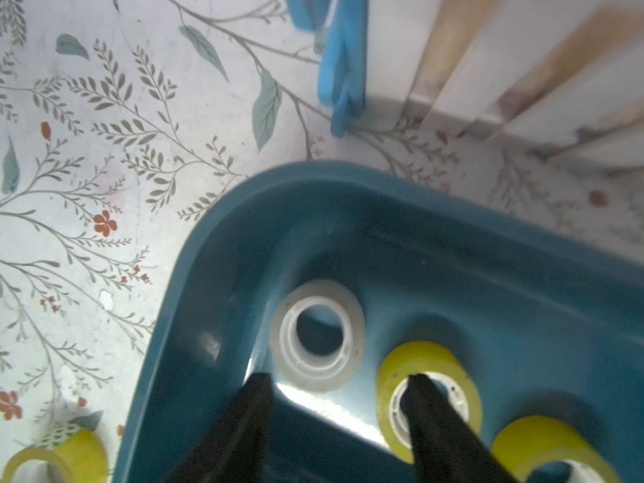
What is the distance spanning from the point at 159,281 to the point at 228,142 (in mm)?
88

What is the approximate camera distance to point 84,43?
0.167 metres

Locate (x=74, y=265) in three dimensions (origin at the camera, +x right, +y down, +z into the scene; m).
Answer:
(-0.152, 0.013, 0.176)

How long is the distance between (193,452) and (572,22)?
12.9 centimetres

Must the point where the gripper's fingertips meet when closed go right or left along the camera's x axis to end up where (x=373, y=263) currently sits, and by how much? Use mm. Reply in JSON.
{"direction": "right", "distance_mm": 21}

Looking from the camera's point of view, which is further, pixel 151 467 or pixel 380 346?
pixel 380 346

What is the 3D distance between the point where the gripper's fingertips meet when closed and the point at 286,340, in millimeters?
58

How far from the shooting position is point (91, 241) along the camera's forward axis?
174 mm

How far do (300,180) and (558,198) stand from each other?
0.445 ft

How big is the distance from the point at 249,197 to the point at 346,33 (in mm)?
56

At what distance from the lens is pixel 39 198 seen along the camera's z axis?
17.7 centimetres

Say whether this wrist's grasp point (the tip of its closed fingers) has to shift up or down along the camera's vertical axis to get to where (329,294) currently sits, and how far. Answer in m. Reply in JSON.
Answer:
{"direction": "up", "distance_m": 0.024}

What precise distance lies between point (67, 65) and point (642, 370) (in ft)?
1.156

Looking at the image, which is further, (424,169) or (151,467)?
(424,169)

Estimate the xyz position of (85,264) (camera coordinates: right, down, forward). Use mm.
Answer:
(-145, 13, 175)

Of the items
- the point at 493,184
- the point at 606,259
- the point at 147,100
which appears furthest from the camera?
the point at 147,100

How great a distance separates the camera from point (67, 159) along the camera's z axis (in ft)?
0.567

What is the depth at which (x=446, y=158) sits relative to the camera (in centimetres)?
13.8

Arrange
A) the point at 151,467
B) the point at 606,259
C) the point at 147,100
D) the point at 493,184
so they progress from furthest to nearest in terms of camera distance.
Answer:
1. the point at 147,100
2. the point at 493,184
3. the point at 151,467
4. the point at 606,259

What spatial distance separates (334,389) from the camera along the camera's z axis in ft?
0.467

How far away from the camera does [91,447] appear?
0.566 ft

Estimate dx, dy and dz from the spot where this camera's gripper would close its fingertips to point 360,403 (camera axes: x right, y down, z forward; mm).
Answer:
(15, 33, 52)

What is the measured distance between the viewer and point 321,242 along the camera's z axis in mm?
145

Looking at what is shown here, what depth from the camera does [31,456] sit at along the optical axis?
0.533 ft

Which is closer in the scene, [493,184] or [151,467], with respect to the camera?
[151,467]

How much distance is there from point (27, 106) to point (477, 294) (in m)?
0.282

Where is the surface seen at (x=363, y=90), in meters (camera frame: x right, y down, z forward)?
(0.018, -0.061, 0.116)
